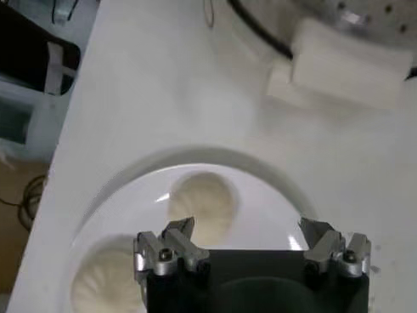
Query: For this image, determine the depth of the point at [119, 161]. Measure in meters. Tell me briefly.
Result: Maybe 0.371 m.
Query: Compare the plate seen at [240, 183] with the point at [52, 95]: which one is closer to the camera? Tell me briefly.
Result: That would be the plate seen at [240, 183].
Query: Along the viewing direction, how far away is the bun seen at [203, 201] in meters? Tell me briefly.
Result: That's 0.342 m.
